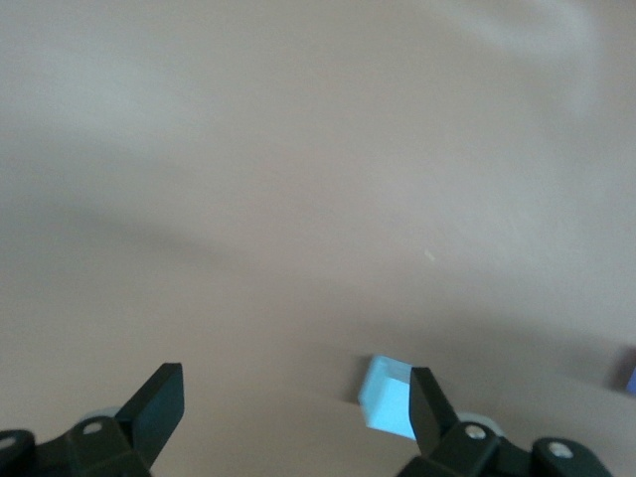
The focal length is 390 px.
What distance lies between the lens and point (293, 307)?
44.5cm

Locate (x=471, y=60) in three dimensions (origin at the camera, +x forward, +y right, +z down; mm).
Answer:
(414, 163, -198)

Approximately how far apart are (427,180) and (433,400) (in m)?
0.340

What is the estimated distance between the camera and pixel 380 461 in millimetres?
475

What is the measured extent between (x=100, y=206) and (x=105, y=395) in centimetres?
22.2

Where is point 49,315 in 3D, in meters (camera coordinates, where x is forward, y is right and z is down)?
(0.433, -0.309, 0.083)

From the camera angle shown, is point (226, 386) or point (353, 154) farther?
point (226, 386)

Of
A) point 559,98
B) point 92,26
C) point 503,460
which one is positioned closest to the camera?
point 503,460

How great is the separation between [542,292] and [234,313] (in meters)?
0.364

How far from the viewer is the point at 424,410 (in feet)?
0.419

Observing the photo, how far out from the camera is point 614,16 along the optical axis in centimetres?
41.5

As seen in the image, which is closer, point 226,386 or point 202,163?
point 202,163

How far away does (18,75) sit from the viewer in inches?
15.60

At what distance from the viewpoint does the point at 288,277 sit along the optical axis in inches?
17.31

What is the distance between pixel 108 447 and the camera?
0.310 ft

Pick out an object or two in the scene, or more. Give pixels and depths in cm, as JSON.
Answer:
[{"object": "blue block", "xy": [388, 404], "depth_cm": 41.1}]

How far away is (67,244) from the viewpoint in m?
0.423

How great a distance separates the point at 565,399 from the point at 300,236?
388 mm
